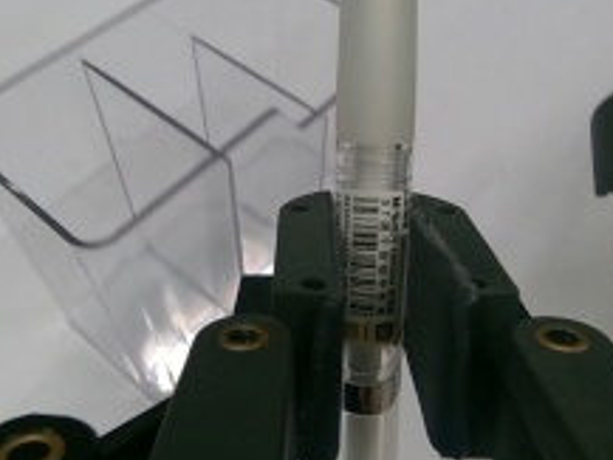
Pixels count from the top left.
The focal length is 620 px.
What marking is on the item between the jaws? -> It has a barcode printed on it.
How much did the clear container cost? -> The photo can't tell.
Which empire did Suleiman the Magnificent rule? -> He ruled the Ottoman Empire.
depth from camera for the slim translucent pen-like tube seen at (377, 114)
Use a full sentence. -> Seen from the camera, the slim translucent pen-like tube seen at (377, 114) lies at a depth of 9.3 cm.
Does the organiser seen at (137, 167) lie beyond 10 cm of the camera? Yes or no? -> Yes.
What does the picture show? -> A dark robotic gripper holds a slim translucent pen-like item upright, with a clear plastic container behind it on a pale surface.
